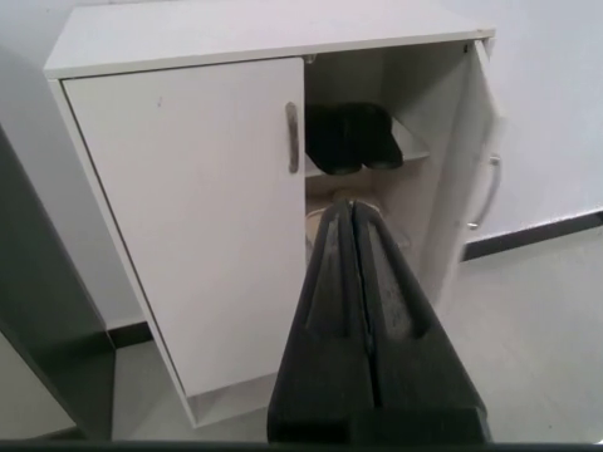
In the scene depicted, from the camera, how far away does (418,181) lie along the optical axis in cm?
74.2

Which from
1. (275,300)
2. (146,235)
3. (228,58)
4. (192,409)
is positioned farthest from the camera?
(192,409)

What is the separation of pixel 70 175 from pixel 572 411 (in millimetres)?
1196

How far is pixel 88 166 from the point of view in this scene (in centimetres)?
46.9

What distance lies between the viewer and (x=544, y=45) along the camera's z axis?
91.8 centimetres

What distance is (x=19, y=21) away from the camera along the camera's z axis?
0.621 metres

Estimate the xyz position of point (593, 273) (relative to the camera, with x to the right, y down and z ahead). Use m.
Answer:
(0.896, 0.145, 1.247)

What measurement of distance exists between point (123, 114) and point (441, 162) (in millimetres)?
454

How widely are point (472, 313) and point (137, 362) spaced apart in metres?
0.886

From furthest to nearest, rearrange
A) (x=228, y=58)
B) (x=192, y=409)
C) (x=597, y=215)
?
1. (x=597, y=215)
2. (x=192, y=409)
3. (x=228, y=58)

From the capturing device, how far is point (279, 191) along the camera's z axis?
1.860 feet

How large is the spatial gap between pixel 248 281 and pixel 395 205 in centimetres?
36.4

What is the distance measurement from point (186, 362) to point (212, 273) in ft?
0.727

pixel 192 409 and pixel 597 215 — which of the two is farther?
pixel 597 215

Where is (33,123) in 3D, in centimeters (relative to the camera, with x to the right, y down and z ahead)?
(-44.1, -16.8, 70.7)

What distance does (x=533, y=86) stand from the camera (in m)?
0.981

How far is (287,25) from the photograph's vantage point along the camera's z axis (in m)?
0.522

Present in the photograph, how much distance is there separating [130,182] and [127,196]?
19 millimetres

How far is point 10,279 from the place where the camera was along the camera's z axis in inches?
24.70

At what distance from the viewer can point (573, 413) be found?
954 millimetres

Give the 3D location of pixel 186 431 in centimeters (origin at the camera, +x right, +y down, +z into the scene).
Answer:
(-25.3, 45.2, 92.2)

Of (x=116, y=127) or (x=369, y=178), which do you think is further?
(x=369, y=178)

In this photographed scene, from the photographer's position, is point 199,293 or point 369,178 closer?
point 199,293
